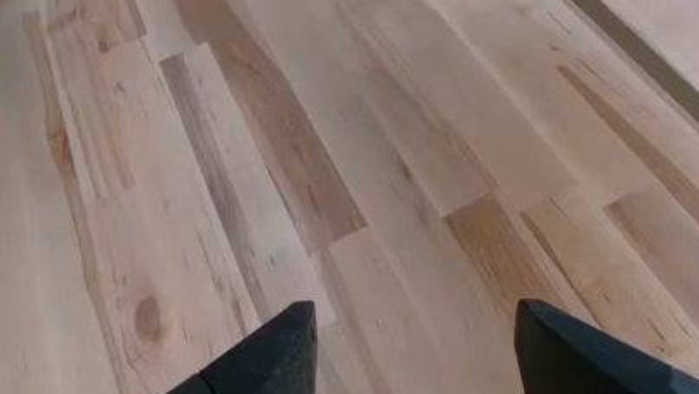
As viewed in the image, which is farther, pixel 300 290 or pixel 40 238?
pixel 40 238

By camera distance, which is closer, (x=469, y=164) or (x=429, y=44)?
(x=469, y=164)

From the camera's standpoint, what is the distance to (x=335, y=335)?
333 millimetres

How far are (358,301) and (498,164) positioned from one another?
13.3 cm

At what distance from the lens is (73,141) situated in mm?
449

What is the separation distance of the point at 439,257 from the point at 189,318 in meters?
0.162

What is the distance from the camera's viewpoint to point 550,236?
344mm

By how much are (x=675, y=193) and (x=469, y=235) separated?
133mm

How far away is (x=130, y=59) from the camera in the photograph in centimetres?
48.8

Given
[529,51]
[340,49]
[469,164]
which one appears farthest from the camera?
[340,49]

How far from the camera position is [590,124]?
38.3 cm

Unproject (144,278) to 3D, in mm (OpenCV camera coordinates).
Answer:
(-135, 54, 375)

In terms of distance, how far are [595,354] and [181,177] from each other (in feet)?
1.223

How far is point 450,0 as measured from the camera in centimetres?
46.5

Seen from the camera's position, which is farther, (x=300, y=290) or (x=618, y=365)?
(x=300, y=290)

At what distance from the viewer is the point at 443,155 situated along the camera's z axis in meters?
0.388

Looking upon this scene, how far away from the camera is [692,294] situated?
31.2 centimetres

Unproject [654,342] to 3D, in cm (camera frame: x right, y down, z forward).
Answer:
(17.1, 8.1, 30.2)

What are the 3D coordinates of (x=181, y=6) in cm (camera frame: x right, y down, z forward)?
(-14.9, -17.0, 51.5)

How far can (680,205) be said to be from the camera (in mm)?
341

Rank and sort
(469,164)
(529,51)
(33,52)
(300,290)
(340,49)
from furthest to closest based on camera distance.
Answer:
(33,52), (340,49), (529,51), (469,164), (300,290)

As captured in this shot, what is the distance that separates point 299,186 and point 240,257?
0.210 ft

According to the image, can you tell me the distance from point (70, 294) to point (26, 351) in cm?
4.3
